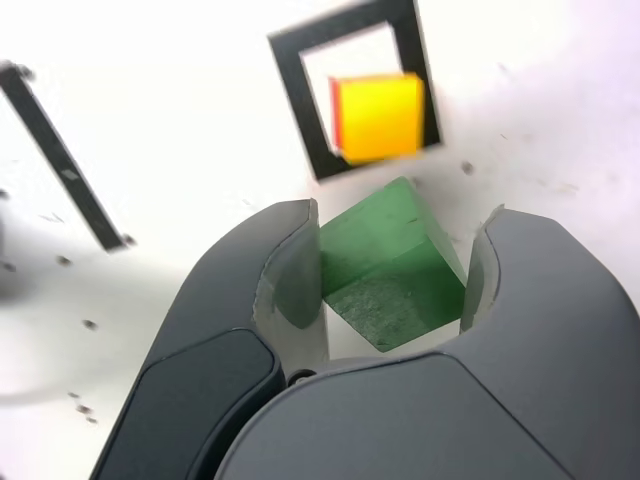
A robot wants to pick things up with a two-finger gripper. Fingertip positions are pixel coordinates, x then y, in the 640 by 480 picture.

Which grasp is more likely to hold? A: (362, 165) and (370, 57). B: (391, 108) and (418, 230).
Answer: A

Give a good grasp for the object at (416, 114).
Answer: [[322, 117], [427, 111]]

